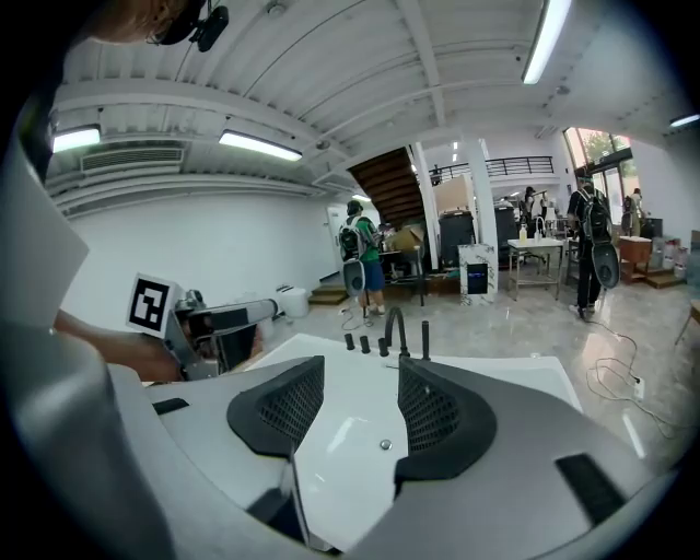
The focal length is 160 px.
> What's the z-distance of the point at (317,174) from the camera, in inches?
119.7in.
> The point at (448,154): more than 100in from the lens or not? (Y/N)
Y.
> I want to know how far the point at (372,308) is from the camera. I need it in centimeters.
262.6cm.
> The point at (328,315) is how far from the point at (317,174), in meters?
2.829m.
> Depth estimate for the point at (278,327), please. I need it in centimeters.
264.6cm.
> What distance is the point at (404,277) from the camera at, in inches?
114.3in.
